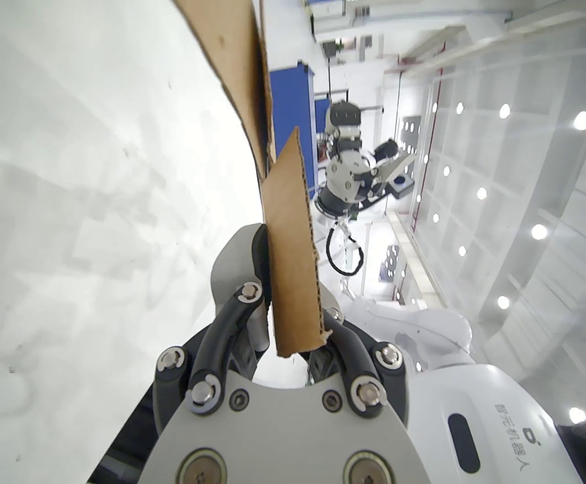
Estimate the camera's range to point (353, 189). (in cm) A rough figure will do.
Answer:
32 cm
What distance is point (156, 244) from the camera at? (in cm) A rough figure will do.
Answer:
30 cm
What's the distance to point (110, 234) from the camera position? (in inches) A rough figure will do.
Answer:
9 in
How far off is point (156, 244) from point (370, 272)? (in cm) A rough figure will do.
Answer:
756 cm
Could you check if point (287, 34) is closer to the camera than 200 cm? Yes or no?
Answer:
no
